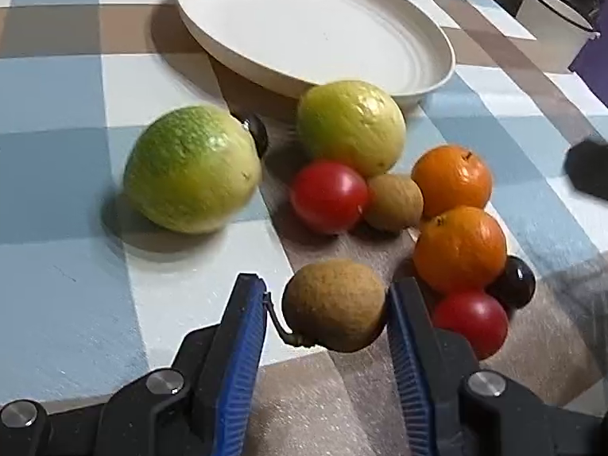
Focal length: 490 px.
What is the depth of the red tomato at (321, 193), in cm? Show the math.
Real span ≈ 3.2 cm
Endpoints: (294, 180), (362, 214)
Span in pixels = √((362 − 294)² + (214 − 180)²) = 76 px
Distance = focal length × real span ÷ span in pixels = 490 × 3.2 ÷ 76 = 20.6 cm
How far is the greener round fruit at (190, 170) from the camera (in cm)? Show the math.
Real span ≈ 4.9 cm
Endpoints: (145, 216), (238, 123)
Span in pixels = √((238 − 145)² + (216 − 123)²) = 132 px
Distance = focal length × real span ÷ span in pixels = 490 × 4.9 ÷ 132 = 18.2 cm
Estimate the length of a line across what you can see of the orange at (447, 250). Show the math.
Real span ≈ 4.0 cm
Endpoints: (413, 255), (506, 243)
Span in pixels = √((506 − 413)² + (255 − 243)²) = 94 px
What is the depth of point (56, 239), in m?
0.171
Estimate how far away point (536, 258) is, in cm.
25.0
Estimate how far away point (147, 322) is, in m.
0.162
